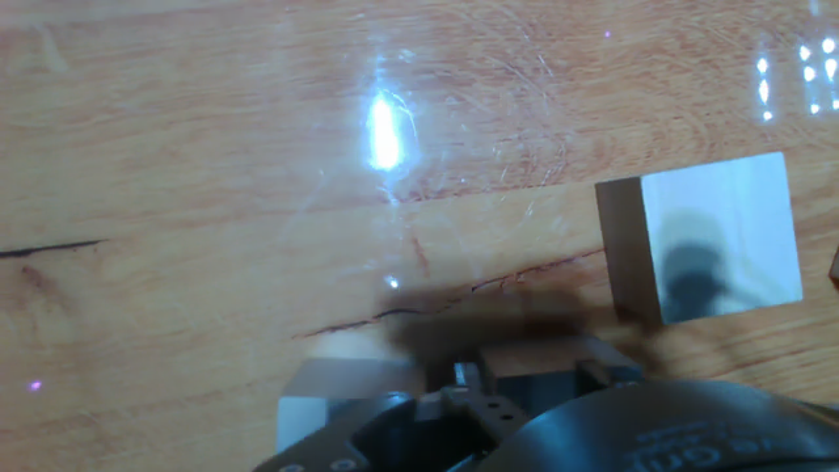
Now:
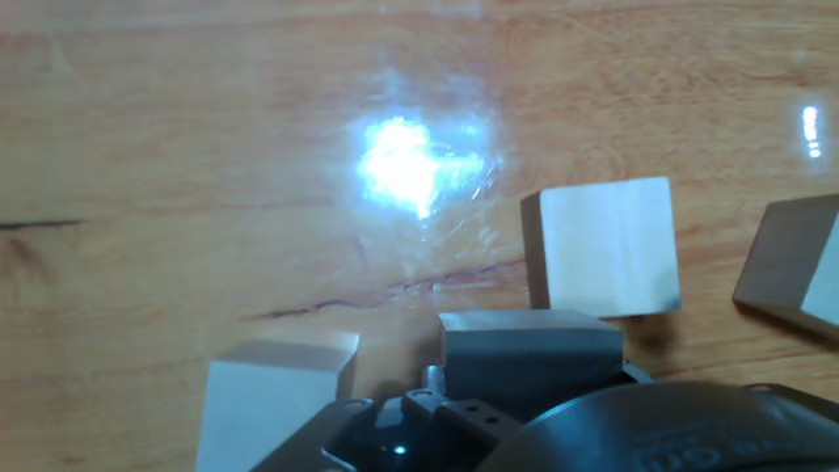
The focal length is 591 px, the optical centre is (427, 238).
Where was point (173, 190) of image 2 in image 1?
[203, 199]
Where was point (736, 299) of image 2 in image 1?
[833, 276]
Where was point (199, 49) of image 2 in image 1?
[217, 33]
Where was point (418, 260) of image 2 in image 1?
[485, 258]
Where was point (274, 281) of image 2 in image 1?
[325, 292]
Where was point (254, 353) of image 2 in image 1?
[319, 380]
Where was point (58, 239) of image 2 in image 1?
[76, 263]
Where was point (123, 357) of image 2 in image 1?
[164, 389]
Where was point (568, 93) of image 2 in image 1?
[641, 58]
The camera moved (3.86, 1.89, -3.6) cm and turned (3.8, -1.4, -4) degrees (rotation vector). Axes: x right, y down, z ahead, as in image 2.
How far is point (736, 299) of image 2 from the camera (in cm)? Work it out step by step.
Same point in image 1: (833, 276)
Lens distortion: small
Corrected for the turn = (833, 276) rotated by (-3.8, 1.4, 4) degrees = (853, 346)
Shift in x = 853 − 736 = 117 px
Pixels from centre = 853 − 427 = 426 px
Depth = (focal length × move right − pixels from centre × move ahead) ÷ shift = (591 × 3.86 − 426 × (-3.6)) ÷ 117 = (2281.26 − (-1533.6)) ÷ 117 = 3814.86 ÷ 117 = 32.6 cm
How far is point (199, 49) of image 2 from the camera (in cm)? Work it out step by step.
Same point in image 1: (217, 33)
Lens distortion: small
Corrected for the turn = (217, 33) rotated by (-3.8, 1.4, 4) degrees = (250, 64)
Shift in x = 250 − 199 = 51 px
Pixels from centre = 250 − 427 = -177 px
Depth = (focal length × move right − pixels from centre × move ahead) ÷ shift = (591 × 3.86 − (-177) × (-3.6)) ÷ 51 = (2281.26 − 637.2) ÷ 51 = 1644.06 ÷ 51 = 32.2 cm
